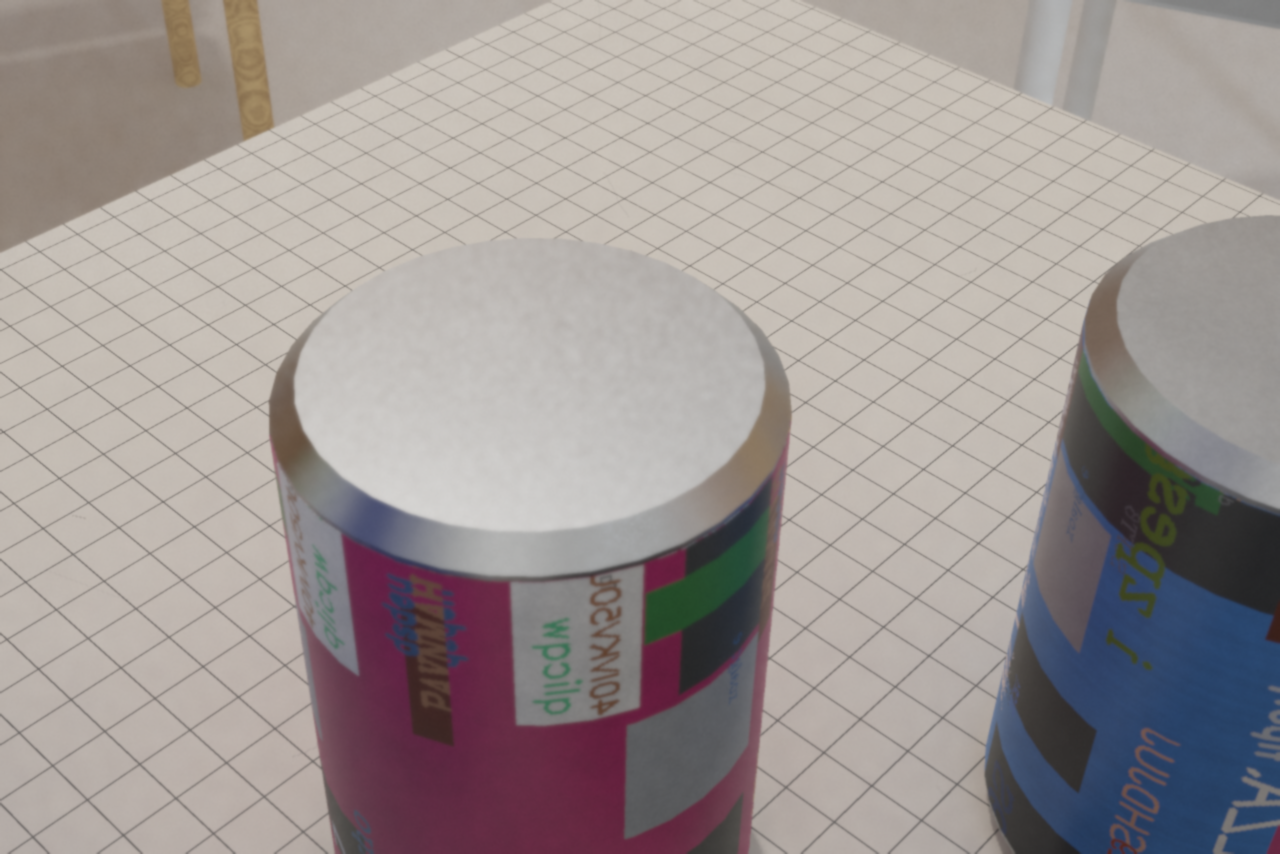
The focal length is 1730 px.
The depth of the can near (534, 551) is 21.9 cm.
Pixel (210, 130) has a depth from the camera of 180.6 cm.
The distance from the camera to pixel (1197, 482) is 23.7 cm.
The z-distance from the camera to pixel (206, 0) is 202.9 cm.
Measured from the camera, the closer of pixel (545, 295) and pixel (257, 426) is pixel (545, 295).
The actual distance between the can near (534, 551) and pixel (771, 665) is close to 14.0 cm.
Pixel (771, 665) has a depth from the camera of 34.9 cm.
A string stretched from pixel (545, 295) to pixel (1197, 482) would measure 9.7 cm.
